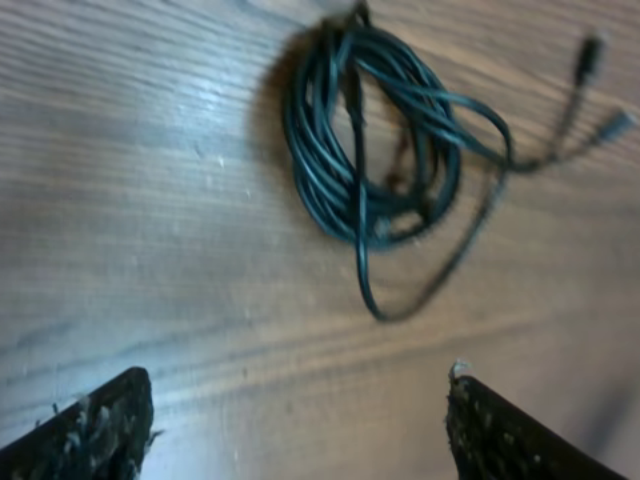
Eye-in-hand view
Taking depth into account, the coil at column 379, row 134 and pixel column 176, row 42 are 11.3 centimeters apart.
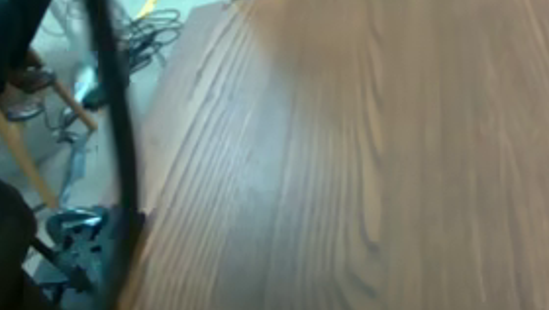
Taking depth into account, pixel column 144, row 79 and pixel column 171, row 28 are 41.5 centimeters apart.
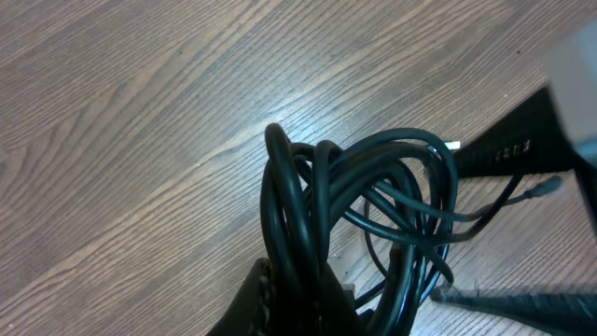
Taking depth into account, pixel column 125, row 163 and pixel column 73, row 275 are 12.1 centimeters apart.
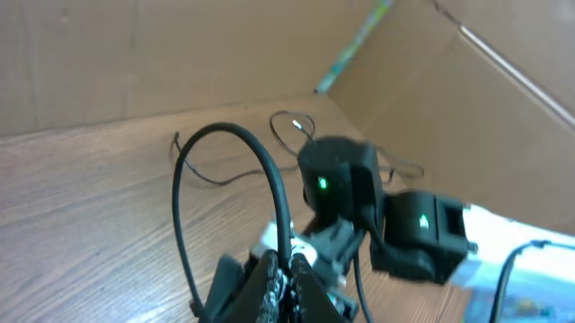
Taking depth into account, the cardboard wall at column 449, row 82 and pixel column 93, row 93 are 89.6 centimeters apart.
